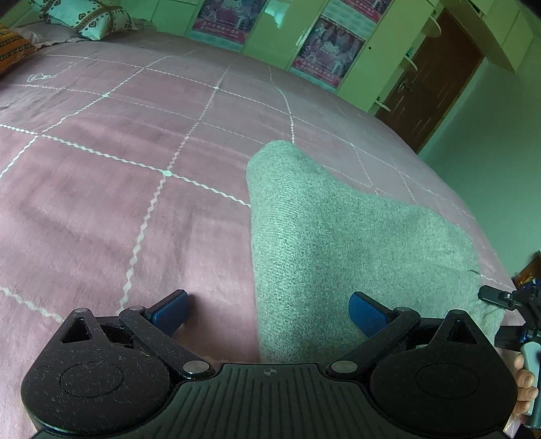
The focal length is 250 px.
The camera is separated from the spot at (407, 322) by 84 millimetres.
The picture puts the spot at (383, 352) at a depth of 68 millimetres.
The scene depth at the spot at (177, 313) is 118 millimetres.
